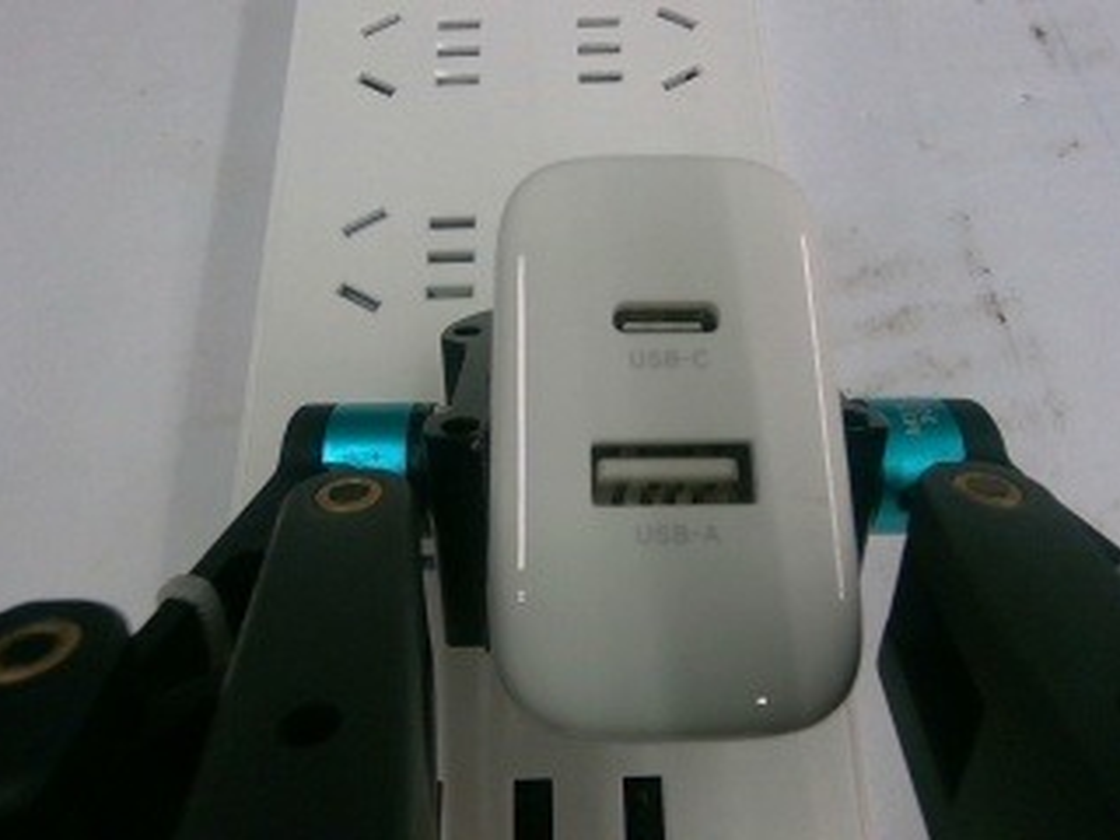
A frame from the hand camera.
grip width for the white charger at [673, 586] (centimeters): 3.3
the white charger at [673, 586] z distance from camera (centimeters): 7.3
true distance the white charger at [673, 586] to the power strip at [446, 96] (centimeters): 9.9
